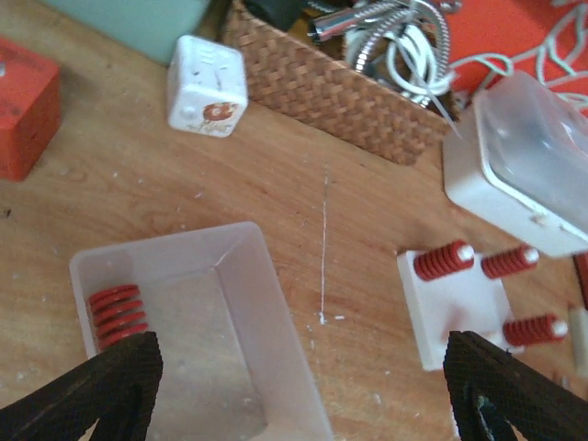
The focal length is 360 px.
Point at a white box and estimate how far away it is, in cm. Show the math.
Location: (207, 82)
Endpoints: (200, 133), (215, 43)
Size in the image = √((215 − 200)² + (133 − 43)²) = 91 px
Physical size ≈ 7.6 cm
Depth = focal length × physical size ÷ size in the image = 360 × 7.6 ÷ 91 = 30.1 cm
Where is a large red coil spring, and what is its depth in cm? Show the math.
Location: (546, 328)
Endpoints: (533, 318), (537, 343)
Size in the image = √((537 − 533)² + (343 − 318)²) = 25 px
Physical size ≈ 2.6 cm
Depth = focal length × physical size ÷ size in the image = 360 × 2.6 ÷ 25 = 37.4 cm
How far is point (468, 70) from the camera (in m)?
0.521
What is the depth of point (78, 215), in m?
0.250
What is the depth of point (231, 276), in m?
0.265
